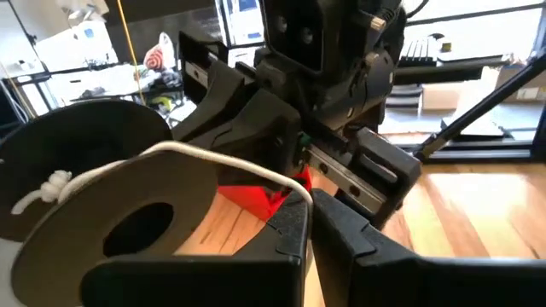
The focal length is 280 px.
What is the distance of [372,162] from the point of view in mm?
136

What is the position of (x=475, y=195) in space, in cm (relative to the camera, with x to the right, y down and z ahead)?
(36.4, 7.2, 49.7)

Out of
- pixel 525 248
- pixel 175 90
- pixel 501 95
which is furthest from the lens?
pixel 175 90

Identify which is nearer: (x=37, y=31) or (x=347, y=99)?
(x=347, y=99)

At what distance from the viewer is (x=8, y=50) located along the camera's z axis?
3.24 metres

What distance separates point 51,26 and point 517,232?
4585 mm

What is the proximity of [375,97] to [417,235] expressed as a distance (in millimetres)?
306

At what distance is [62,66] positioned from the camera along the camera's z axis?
342.0 centimetres

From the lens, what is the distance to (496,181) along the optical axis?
20.70 inches

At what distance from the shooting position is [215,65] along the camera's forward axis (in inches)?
6.76

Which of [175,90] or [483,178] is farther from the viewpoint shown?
[175,90]

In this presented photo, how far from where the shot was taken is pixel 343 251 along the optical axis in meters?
0.06

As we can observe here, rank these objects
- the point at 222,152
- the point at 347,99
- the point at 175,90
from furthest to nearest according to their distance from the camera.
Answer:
the point at 175,90, the point at 347,99, the point at 222,152

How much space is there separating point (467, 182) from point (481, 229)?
13.7cm

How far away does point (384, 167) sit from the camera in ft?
0.43

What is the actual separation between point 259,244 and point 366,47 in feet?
0.43

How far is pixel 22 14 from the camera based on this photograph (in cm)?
327.1

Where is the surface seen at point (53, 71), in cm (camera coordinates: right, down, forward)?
(-280.4, -107.3, 343.7)

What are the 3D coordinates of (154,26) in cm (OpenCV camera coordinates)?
(-139.7, -150.7, 316.2)

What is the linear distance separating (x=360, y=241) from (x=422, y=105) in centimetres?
313.6

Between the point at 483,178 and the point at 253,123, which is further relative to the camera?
the point at 483,178

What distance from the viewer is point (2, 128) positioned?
3510 mm

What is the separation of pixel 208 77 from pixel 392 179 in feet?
0.41
